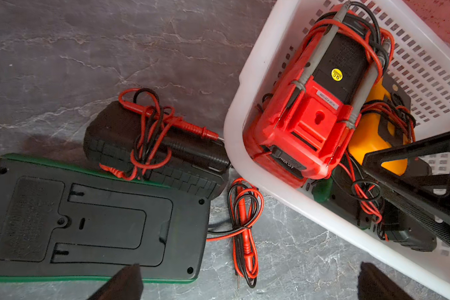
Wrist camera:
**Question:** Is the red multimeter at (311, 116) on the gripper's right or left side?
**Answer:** Pretty sure it's right.

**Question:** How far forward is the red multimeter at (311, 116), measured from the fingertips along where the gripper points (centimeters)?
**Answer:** Roughly 12.5 cm ahead of the tips.

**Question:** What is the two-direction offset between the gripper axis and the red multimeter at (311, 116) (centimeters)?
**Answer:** You'd move 5.6 cm right and 2.2 cm up.

